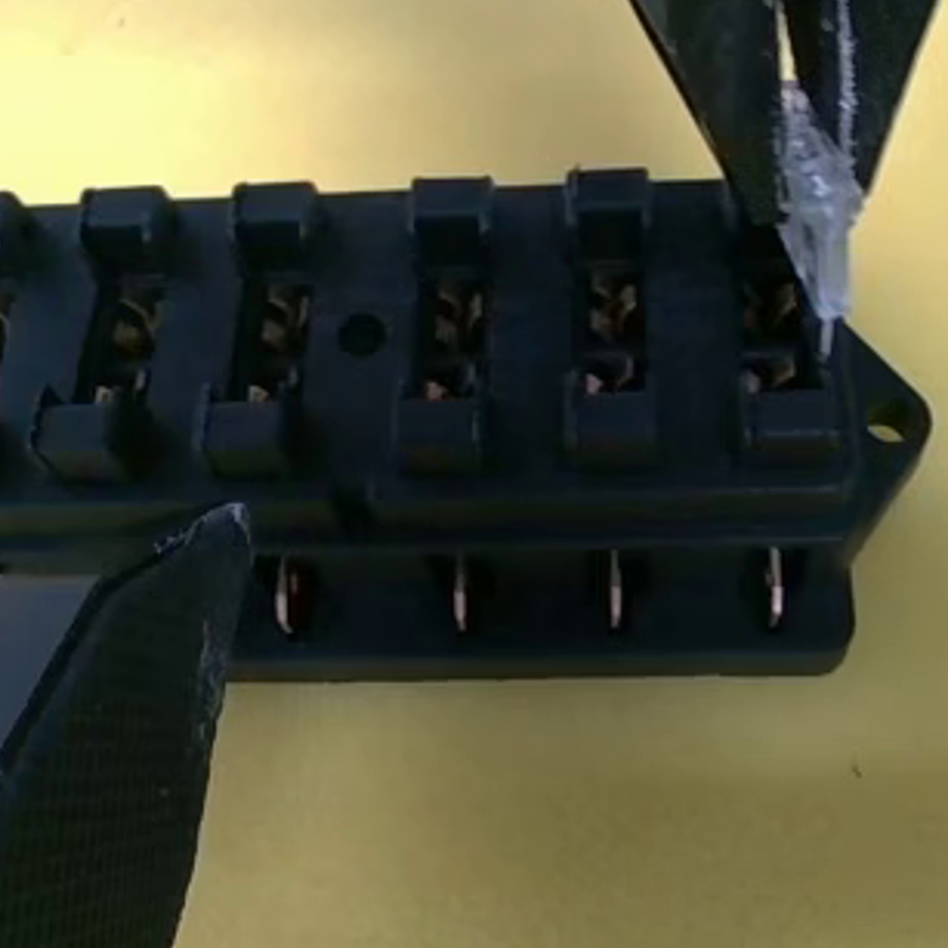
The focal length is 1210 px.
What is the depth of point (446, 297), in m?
0.12
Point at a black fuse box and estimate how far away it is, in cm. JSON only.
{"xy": [535, 433], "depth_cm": 10.7}
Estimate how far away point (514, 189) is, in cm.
11.8
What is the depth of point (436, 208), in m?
0.11
